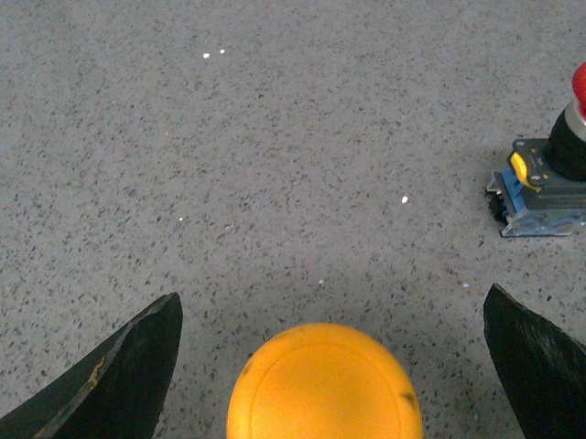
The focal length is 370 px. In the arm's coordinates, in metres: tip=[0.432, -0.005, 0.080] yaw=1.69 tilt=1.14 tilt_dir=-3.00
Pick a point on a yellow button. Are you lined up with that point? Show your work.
Yellow button: at (325, 385)
Going straight down, the gripper lands at: (319, 349)
Error right in the image ≈ -0.003 m
Error up in the image ≈ -0.028 m
Image right, in the arm's axes = (cos(yaw), sin(yaw)) = (cos(1.69), sin(1.69)) = (-0.119, 0.993)
Image up, in the arm's axes = (-sin(yaw), cos(yaw)) = (-0.993, -0.119)
Move = error right × image right + error up × image up = -0.003 × (-0.119, 0.993) + (-0.028) × (-0.993, -0.119) = (0.028, 0.000) m
Goal = tip + move = (0.432, -0.005) + (0.028, 0.000) = (0.460, -0.005) m
Distance to move = √(0.028² + 0.000²) = 0.028 m
Lined up (within 0.02 m)? 0.028 ≥ 0.02, so no
